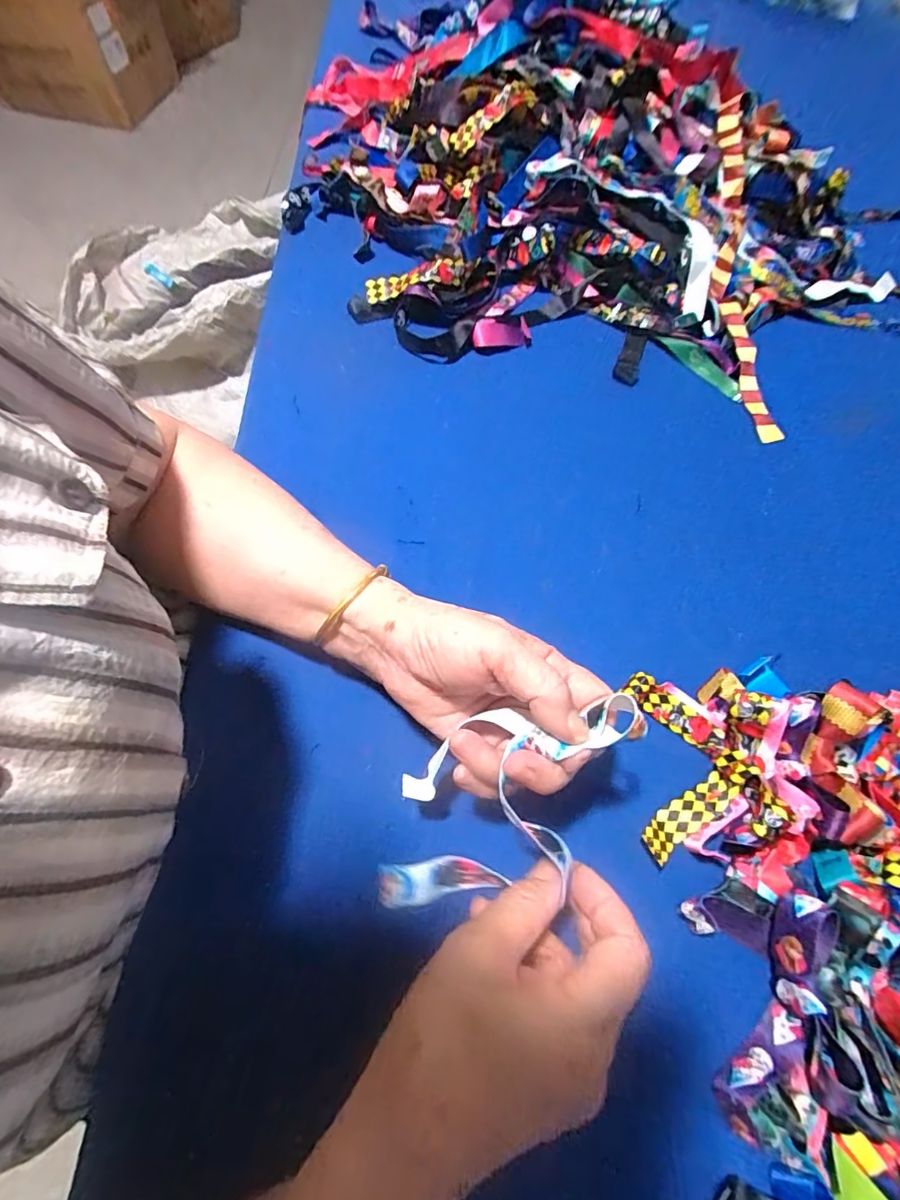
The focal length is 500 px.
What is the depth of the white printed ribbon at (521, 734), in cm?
26.8
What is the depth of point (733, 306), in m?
0.489
